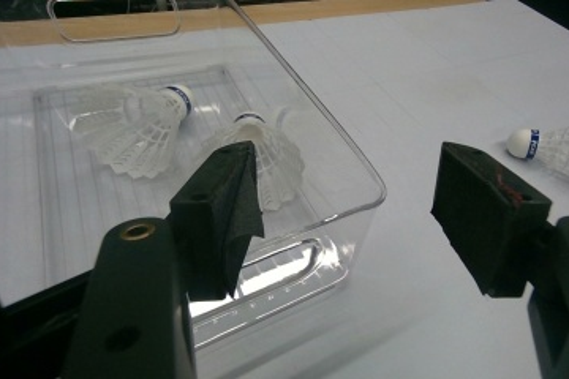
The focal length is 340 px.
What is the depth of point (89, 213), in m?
0.209
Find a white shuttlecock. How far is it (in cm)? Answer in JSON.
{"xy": [127, 117], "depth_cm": 22.7}
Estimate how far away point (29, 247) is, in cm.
19.0
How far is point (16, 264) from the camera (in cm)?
18.3
